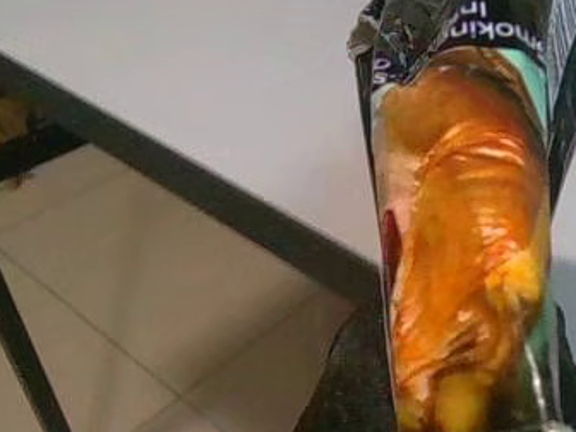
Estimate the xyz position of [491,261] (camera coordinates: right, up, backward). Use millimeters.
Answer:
(18, -4, -59)

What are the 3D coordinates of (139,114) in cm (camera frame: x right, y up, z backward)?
(-4.6, 3.1, -23.0)

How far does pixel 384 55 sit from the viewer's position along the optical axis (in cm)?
8.5

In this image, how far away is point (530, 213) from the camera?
0.06 meters

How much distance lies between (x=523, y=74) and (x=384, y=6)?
0.096 feet

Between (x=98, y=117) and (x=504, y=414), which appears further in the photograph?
(x=98, y=117)

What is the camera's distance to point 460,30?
0.254 ft

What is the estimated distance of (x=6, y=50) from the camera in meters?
0.27

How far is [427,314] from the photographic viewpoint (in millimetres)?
60

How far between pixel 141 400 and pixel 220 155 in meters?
0.91

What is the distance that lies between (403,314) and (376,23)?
45mm

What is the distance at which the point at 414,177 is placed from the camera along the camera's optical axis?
6.8 centimetres

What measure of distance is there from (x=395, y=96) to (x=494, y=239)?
0.02m

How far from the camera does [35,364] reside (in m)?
0.78

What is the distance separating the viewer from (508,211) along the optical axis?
0.199ft

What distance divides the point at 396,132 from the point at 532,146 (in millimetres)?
15

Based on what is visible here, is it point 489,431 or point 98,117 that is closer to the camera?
point 489,431

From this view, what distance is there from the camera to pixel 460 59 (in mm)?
74

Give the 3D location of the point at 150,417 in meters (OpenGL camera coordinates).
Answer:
(-0.198, -0.293, -1.019)
